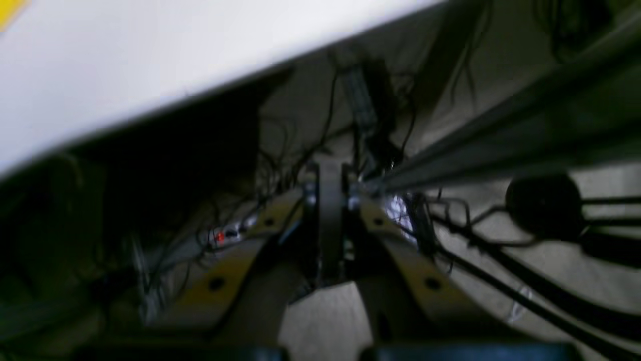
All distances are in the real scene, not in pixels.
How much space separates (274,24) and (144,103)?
91mm

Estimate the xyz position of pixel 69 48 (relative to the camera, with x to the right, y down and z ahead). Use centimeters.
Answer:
(-15.6, -8.2, 16.3)

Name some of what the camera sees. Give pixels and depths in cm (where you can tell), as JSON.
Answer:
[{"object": "T-shirt", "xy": [9, 11]}, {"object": "white worktop", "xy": [150, 65], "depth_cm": 16.0}]

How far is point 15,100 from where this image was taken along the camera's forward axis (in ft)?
0.55

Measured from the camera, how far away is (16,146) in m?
0.17

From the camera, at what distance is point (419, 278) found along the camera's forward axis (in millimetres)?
62

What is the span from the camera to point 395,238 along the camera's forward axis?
0.07 m

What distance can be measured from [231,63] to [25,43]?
0.438ft

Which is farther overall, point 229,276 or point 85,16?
point 85,16

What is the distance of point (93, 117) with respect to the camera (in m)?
0.17

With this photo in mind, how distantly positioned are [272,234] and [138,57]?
0.16m

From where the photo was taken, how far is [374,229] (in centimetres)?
7.9

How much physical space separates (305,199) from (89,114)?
6.43 inches

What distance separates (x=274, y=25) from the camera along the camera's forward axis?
15.7 centimetres

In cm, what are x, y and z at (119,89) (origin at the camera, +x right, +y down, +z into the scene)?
(-12.4, -5.7, 16.3)

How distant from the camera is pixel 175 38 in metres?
0.16

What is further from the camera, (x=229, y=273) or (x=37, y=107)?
(x=37, y=107)
